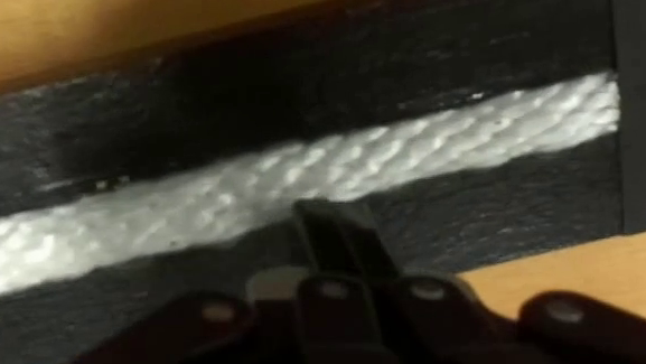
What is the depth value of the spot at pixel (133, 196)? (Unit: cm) Somewhere near 17.8 centimetres.
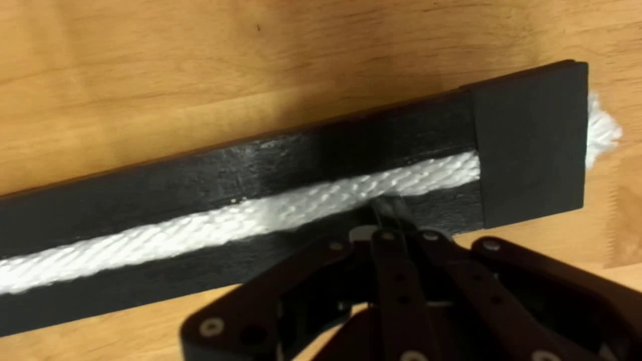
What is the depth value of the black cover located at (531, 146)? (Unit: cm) Somewhere near 16.6 centimetres.
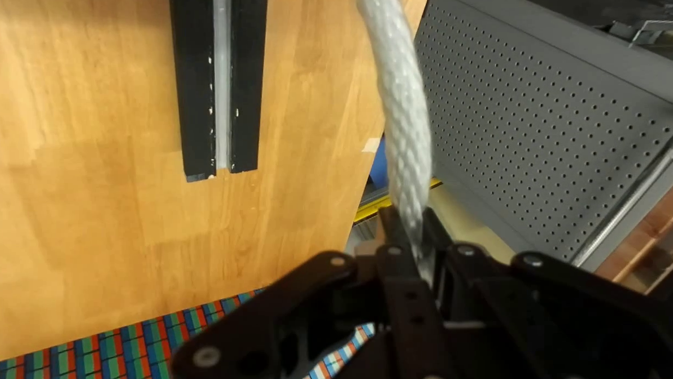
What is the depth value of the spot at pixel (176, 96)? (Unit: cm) Somewhere near 37.1 centimetres.
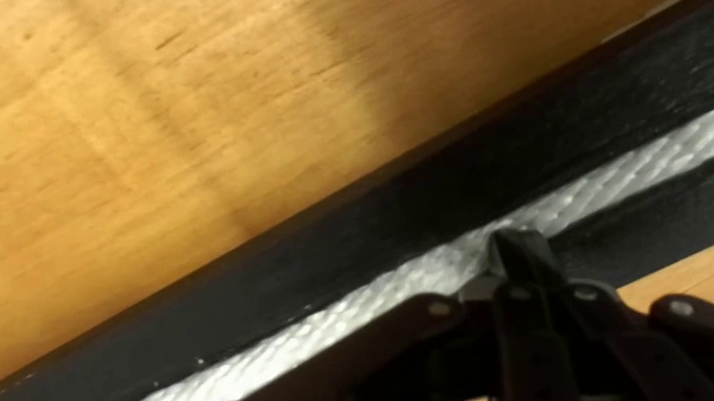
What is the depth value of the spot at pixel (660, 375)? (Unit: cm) Somewhere near 8.7 centimetres.
